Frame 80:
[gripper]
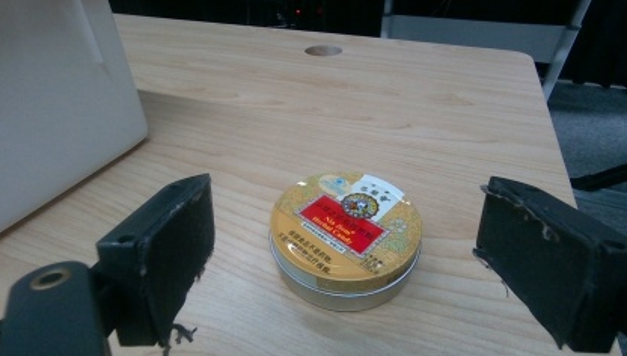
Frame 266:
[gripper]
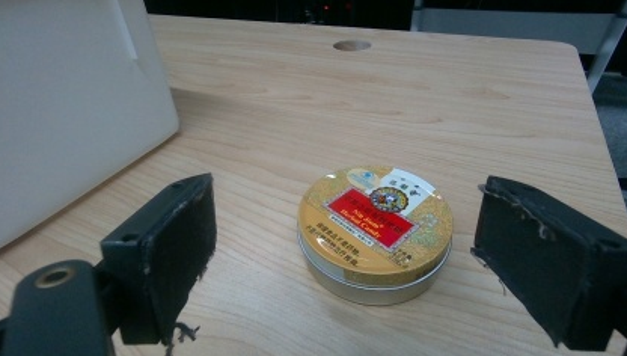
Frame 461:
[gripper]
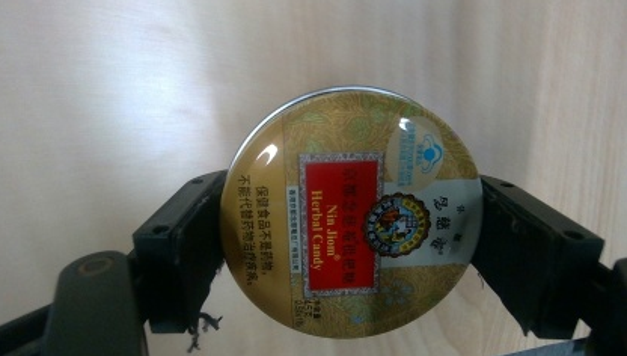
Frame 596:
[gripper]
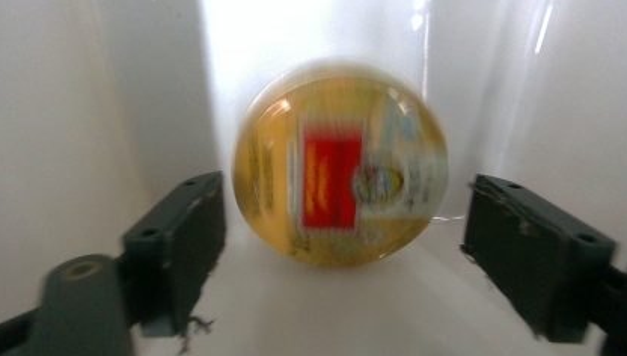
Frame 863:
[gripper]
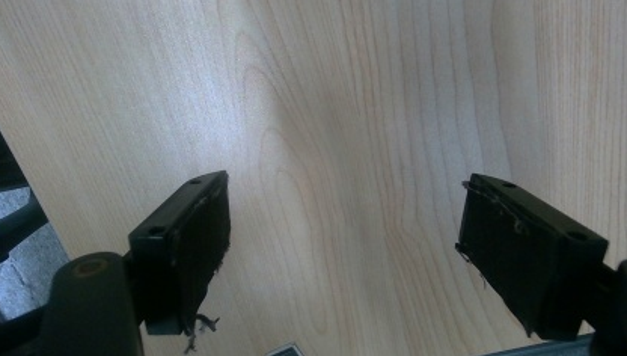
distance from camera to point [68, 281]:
0.060 metres
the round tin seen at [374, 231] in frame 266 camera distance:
0.143 metres
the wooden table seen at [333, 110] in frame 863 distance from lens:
0.159 metres
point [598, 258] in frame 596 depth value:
0.064 metres
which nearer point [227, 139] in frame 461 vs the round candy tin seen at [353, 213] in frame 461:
the round candy tin seen at [353, 213] in frame 461
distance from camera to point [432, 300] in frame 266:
0.141 metres
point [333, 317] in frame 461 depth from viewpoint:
0.089 metres
